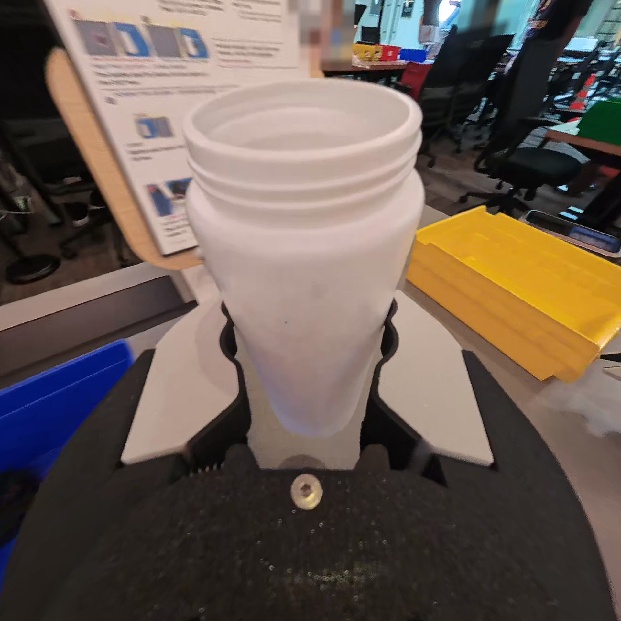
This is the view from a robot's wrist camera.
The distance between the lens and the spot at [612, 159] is 45.6 in.
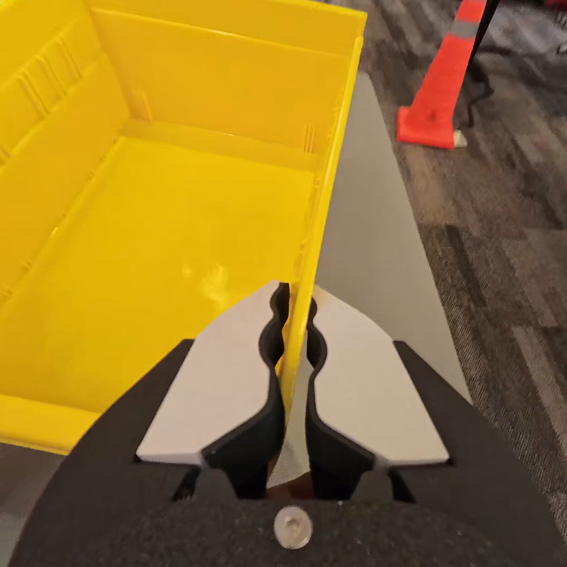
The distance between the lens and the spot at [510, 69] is 91.4 in.
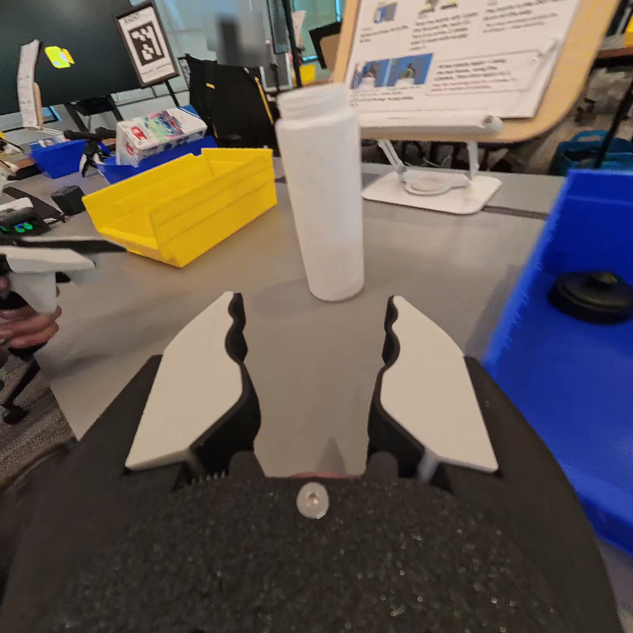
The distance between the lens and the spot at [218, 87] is 65.5 in.
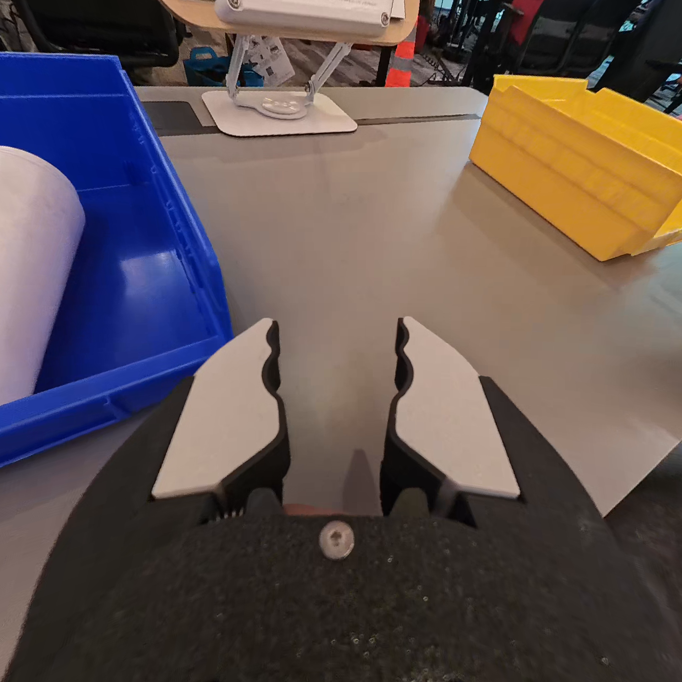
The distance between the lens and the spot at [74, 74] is 9.4 in.
